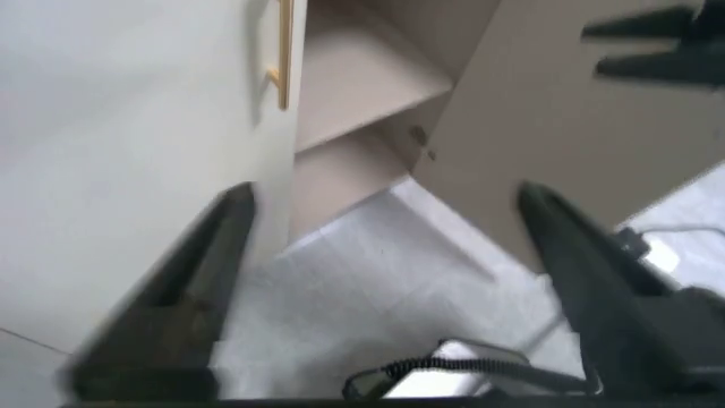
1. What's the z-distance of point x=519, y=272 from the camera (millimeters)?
1054 mm.
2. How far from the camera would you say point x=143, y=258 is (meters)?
0.491 m.
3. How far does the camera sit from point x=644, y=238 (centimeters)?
117.5 cm.
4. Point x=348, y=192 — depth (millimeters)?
890 mm.
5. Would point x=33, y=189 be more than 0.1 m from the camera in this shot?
Yep.
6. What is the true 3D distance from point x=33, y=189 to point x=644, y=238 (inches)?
57.9 in.
